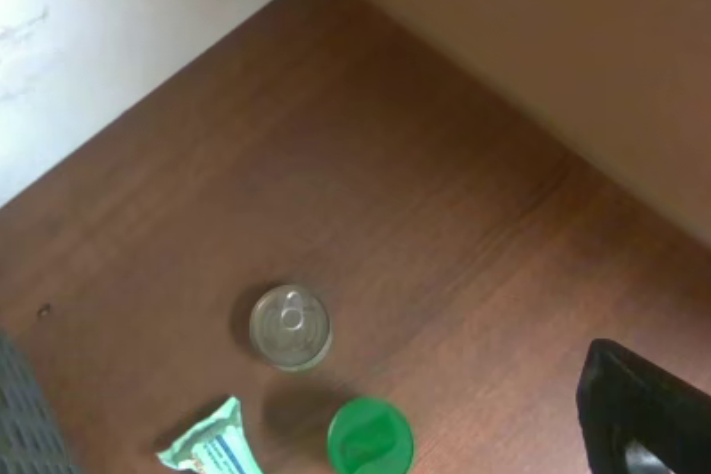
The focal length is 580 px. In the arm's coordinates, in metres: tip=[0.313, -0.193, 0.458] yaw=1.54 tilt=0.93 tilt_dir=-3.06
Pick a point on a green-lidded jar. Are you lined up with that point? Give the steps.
Green-lidded jar: at (369, 432)
Spot straight below the gripper: (359, 446)
Offset right in the image ≈ 0.009 m
Offset up in the image ≈ 0.010 m
Image right, in the arm's axes = (cos(yaw), sin(yaw)) = (cos(1.54), sin(1.54)) = (0.031, 1.000)
Image up, in the arm's axes = (-sin(yaw), cos(yaw)) = (-1.000, 0.031)
Move = offset right · image right + offset up · image up = 0.009 · (0.031, 1.000) + 0.010 · (-1.000, 0.031) = (-0.010, 0.009) m
Target = tip + move = (0.313, -0.193) + (-0.010, 0.009) = (0.303, -0.184) m
Length of the move = √((-0.010)² + 0.009²) = 0.013 m
Lined up (within 0.02 m)? 0.013 < 0.02, so yes
